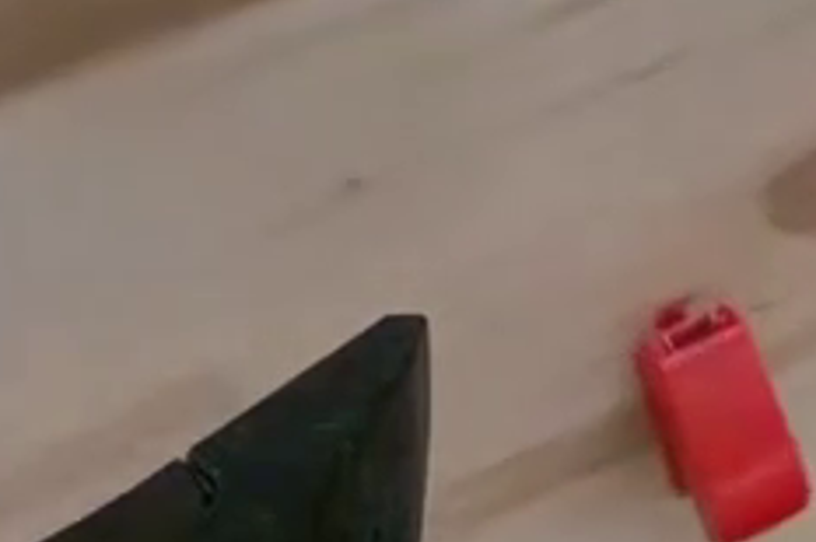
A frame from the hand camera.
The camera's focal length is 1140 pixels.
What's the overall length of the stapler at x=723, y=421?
Around 41 mm
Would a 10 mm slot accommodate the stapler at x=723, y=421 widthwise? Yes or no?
No
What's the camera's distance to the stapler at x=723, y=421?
Around 183 mm
